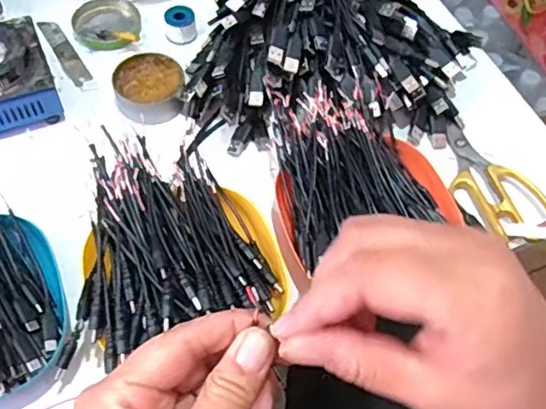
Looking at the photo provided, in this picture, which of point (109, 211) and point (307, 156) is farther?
point (307, 156)

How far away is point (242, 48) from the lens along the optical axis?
0.54m

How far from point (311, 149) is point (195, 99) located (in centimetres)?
12.7

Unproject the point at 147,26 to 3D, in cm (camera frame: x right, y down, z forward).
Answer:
(-12.7, -18.0, 59.3)

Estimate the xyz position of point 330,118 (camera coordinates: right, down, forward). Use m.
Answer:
(0.047, -0.070, 0.476)

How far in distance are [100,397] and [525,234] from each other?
37.0 centimetres

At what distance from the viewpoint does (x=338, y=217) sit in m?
0.43

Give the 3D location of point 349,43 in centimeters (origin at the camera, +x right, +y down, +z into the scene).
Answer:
(6.6, -13.9, 50.5)

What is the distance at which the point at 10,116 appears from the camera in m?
0.50

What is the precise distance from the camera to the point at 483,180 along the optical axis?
50.6 centimetres

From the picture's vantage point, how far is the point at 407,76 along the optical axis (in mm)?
506

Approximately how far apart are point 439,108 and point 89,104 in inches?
12.57

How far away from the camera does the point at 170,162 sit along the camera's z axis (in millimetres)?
453

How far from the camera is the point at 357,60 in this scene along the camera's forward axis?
50.0 cm

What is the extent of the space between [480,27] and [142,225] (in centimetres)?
84.7

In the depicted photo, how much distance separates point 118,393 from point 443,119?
40.2cm

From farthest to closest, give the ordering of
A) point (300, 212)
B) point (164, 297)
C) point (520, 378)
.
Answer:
1. point (300, 212)
2. point (164, 297)
3. point (520, 378)

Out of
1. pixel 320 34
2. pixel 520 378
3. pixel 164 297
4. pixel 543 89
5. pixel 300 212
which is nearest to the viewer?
pixel 520 378

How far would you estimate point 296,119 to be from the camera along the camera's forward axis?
1.569ft

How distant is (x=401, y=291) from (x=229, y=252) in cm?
23.9

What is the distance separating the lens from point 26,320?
399mm

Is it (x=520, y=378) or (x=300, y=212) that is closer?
(x=520, y=378)

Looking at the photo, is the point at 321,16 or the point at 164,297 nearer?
the point at 164,297
